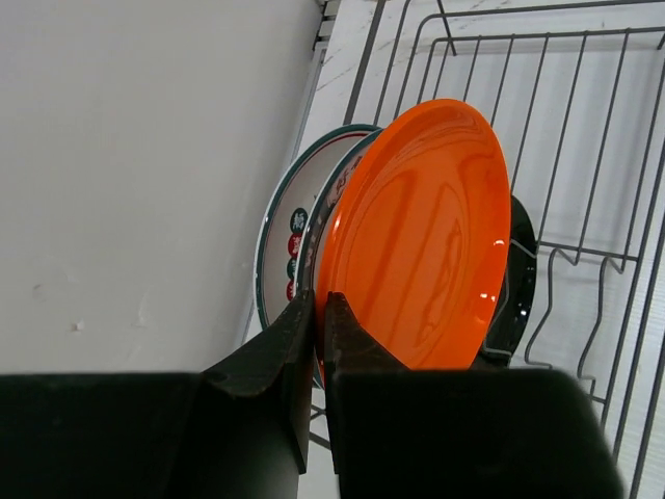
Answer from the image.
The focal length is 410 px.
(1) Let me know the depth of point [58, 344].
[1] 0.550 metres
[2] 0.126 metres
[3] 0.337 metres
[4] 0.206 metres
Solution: [3]
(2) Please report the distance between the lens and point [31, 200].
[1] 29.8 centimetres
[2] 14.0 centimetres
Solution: [1]
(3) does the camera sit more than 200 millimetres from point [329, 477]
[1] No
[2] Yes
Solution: [2]
